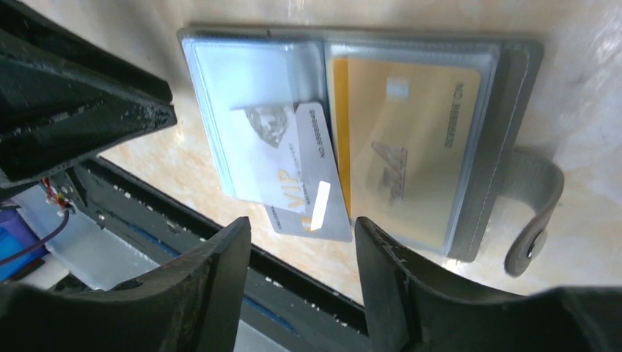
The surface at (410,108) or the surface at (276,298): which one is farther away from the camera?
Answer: the surface at (276,298)
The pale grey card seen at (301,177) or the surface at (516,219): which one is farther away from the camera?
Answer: the pale grey card seen at (301,177)
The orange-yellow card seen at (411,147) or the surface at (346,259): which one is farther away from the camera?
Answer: the surface at (346,259)
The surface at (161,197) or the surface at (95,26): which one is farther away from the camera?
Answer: the surface at (161,197)
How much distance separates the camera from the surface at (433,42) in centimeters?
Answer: 11.1 centimeters
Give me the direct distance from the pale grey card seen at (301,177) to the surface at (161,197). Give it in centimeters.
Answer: 20.9 centimeters
